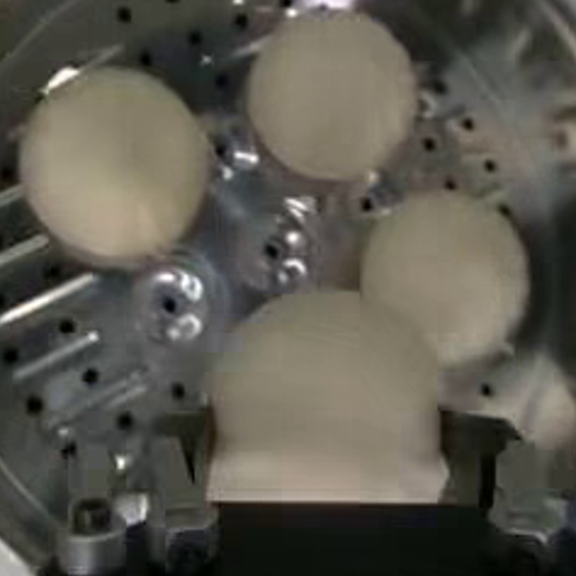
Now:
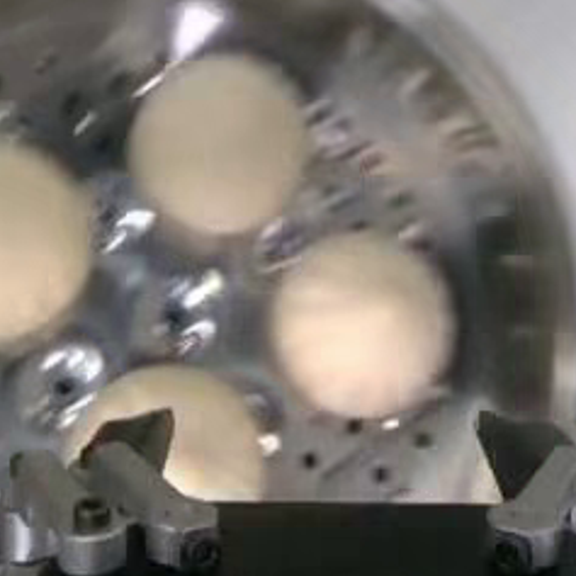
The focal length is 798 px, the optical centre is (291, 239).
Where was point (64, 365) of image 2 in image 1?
[172, 285]
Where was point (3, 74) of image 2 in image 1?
[132, 7]
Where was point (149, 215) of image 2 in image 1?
[259, 154]
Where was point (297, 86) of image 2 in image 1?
[405, 44]
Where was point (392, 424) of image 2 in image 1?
[461, 374]
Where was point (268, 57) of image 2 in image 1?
[381, 14]
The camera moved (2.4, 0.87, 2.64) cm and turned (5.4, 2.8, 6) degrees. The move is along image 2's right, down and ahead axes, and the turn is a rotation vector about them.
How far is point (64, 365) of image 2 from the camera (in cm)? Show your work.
Match in image 1: (172, 285)
Lens distortion: small
With the camera's turn undone = (172, 285) rotated by (-5.4, -2.8, -6) degrees = (140, 376)
Shift in x = 140 - 64 = 76 px
Pixels from centre = 140 - 291 = -151 px
Depth = (focal length * move right - pixels from centre * move ahead) / shift = (798 * 2.4 - (-151) * 2.64) / 76 = (1915.2 - (-398.64)) / 76 = 2313.84 / 76 = 30.4 cm
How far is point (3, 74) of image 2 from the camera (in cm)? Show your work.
Match in image 1: (132, 7)
Lens distortion: small
With the camera's turn undone = (132, 7) rotated by (-5.4, -2.8, -6) degrees = (76, 104)
Shift in x = 76 - 3 = 73 px
Pixels from centre = 76 - 291 = -215 px
Depth = (focal length * move right - pixels from centre * move ahead) / shift = (798 * 2.4 - (-215) * 2.64) / 73 = (1915.2 - (-567.6)) / 73 = 2482.8 / 73 = 34.0 cm
